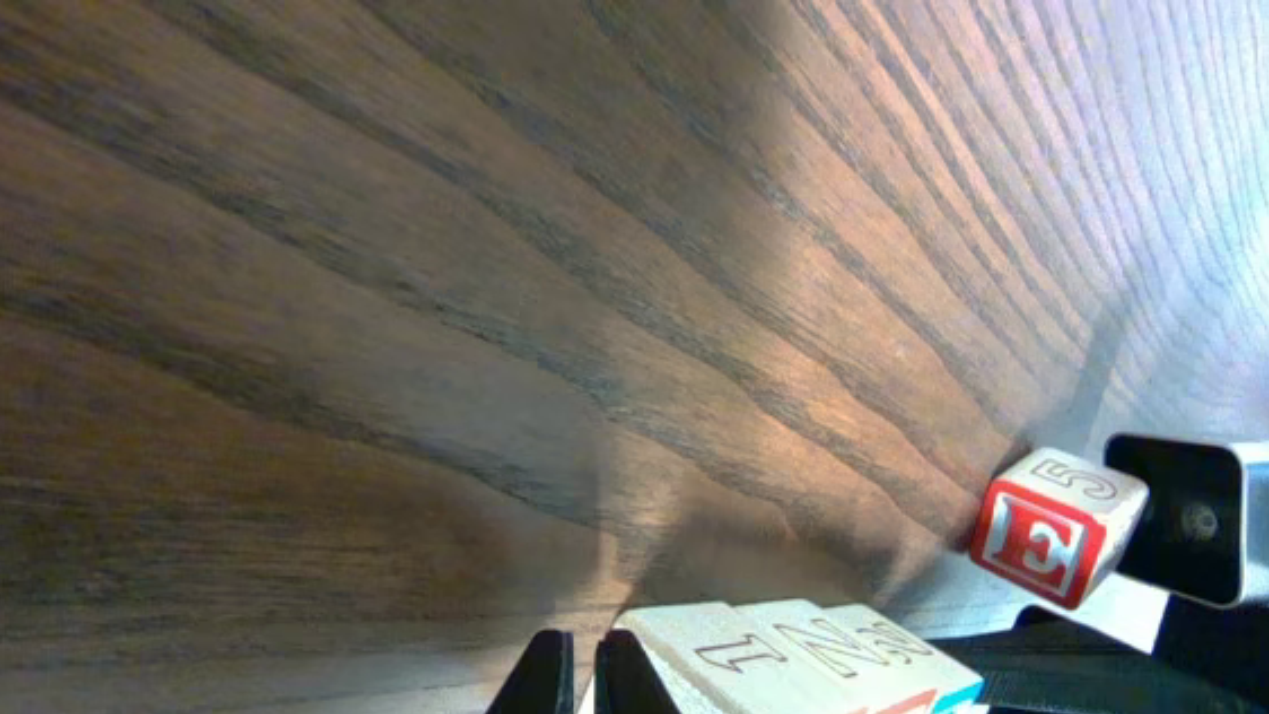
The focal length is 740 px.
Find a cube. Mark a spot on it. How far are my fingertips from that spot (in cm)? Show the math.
Where the fingertips would meet: at (572, 667), depth ≈ 9.5 cm
Cube: at (1062, 507), depth ≈ 19.6 cm
Forward = object depth - fingertip depth = 19.6 - 9.5 = 10.1 cm
Right of the fingertips ≈ 13.1 cm
Down from the fingertips ≈ -0.7 cm
Straight-line distance = √(forward² + right² + down²) = √(10.1² + 13.1² + (-0.7)²) = 16.6 cm
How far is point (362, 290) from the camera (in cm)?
7.1
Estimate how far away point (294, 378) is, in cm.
7.0
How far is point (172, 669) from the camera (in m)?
0.073
